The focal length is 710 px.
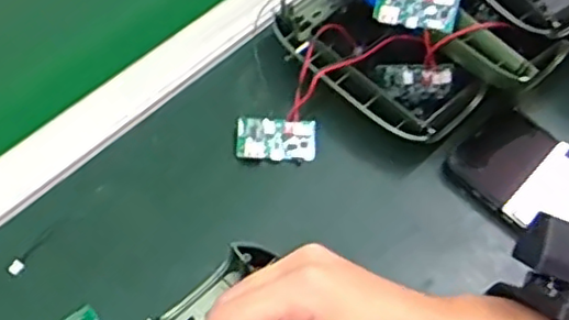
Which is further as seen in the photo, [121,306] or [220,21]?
[220,21]

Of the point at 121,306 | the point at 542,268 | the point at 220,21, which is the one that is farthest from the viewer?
the point at 220,21

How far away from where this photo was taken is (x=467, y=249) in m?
0.476

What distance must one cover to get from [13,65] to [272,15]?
76.0cm

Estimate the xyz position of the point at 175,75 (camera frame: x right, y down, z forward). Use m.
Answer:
(-0.083, -0.065, 0.552)

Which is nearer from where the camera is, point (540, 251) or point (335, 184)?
point (540, 251)

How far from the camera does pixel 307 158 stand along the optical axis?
510 millimetres

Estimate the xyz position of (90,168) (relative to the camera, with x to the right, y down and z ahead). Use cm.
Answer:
(-13.2, 0.6, 49.3)

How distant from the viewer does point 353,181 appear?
50.3cm

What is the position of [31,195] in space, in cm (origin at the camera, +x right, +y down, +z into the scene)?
(-16.8, 2.3, 48.2)

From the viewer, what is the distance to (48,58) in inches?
47.67

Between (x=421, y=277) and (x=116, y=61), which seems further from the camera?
(x=116, y=61)

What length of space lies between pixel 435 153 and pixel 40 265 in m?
0.278

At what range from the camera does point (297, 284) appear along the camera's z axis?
33.5cm

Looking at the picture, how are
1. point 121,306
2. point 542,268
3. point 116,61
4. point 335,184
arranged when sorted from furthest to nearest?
point 116,61 > point 335,184 > point 121,306 > point 542,268

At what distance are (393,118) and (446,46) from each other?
0.204ft

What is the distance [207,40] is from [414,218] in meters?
0.230

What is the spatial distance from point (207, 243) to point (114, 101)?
0.145m

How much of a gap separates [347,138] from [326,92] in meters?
0.036

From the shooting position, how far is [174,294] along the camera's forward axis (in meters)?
0.461

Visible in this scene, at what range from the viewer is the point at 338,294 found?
33.6 cm

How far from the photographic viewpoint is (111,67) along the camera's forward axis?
1272 millimetres

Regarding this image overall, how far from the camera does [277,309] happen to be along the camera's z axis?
0.333 meters
